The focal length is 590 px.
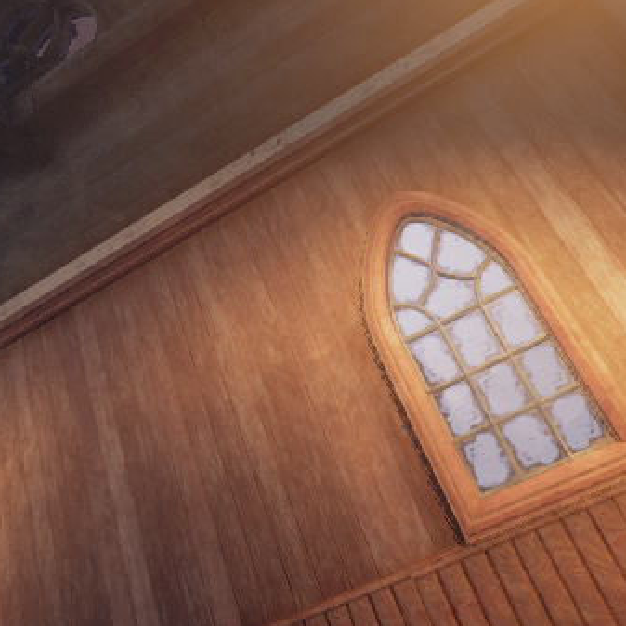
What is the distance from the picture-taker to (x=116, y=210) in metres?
5.49

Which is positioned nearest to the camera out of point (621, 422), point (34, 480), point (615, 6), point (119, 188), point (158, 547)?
point (621, 422)

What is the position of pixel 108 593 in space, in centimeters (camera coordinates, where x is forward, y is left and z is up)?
(461, 152, -202)

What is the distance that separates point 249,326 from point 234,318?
0.15 metres

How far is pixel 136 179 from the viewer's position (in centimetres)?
549

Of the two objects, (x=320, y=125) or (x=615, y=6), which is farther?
(x=320, y=125)

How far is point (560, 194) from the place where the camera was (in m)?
4.04

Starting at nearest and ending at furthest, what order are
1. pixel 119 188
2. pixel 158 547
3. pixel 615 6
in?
pixel 615 6
pixel 158 547
pixel 119 188

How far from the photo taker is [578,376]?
3754 mm

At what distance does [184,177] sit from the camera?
5.29 metres

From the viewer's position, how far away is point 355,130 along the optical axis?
4611 millimetres

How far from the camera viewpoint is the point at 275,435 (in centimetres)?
440

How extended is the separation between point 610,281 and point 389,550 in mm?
2171

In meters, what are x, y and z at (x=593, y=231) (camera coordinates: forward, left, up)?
(3.93, -1.80, 0.56)

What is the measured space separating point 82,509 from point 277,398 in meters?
1.86

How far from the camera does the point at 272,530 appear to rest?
427 cm

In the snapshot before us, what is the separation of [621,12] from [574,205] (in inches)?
52.9

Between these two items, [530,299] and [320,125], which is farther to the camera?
[320,125]

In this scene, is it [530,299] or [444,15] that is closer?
[530,299]

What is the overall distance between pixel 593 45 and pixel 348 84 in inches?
72.8

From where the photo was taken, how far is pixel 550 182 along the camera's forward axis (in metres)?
4.08

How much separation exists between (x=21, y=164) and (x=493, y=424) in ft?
17.6

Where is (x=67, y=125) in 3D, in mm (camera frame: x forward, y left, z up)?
(6023, 2650, 2033)
